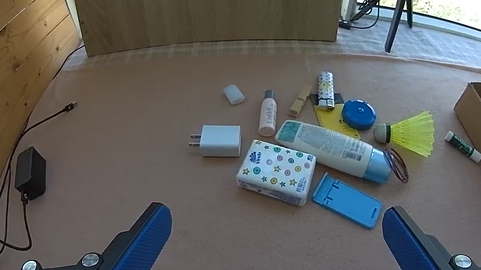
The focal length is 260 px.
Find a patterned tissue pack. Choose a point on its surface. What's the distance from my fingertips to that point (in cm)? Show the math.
Where the fingertips would meet: at (277, 196), depth ~ 13.1 cm
Patterned tissue pack: at (276, 177), depth ~ 26.0 cm
Forward = object depth - fingertip depth = 26.0 - 13.1 = 12.9 cm
Right of the fingertips ~ -0.1 cm
Down from the fingertips ~ 1.4 cm
Distance = sqrt(forward**2 + right**2 + down**2) = sqrt(12.9**2 + (-0.1)**2 + 1.4**2) = 13.0 cm
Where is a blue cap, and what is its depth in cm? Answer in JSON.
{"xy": [377, 167], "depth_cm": 27.3}
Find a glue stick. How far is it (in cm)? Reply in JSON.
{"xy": [463, 146], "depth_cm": 31.4}
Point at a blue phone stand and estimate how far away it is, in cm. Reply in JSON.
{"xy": [347, 205], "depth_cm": 26.6}
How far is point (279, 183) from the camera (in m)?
0.26
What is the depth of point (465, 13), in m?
0.59
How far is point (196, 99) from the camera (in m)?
0.37
